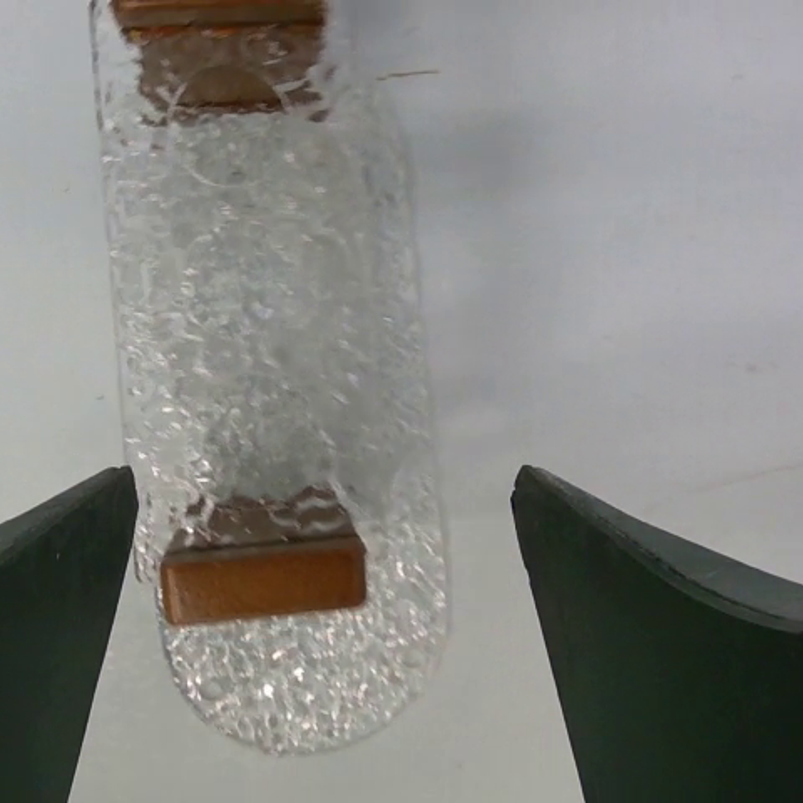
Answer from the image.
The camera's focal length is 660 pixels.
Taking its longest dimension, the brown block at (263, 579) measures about 5.8 cm.
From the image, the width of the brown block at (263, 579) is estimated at 3.4 cm.
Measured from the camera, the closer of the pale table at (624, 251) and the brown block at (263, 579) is the brown block.
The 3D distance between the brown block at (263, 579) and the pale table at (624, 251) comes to 20.4 cm.
